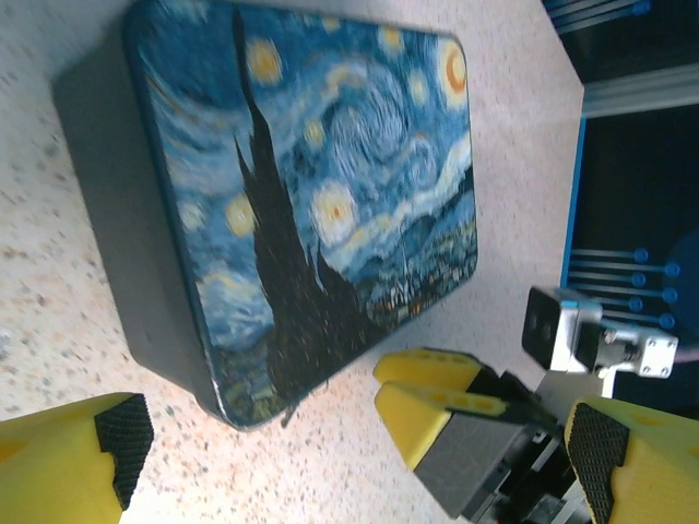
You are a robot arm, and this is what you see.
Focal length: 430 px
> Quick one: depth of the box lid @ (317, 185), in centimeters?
14.8
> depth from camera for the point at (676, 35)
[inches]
21.7
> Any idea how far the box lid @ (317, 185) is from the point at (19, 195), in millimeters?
104
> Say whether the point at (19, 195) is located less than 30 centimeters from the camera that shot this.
Yes.
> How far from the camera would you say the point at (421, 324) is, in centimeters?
34.6
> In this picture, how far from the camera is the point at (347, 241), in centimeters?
16.2
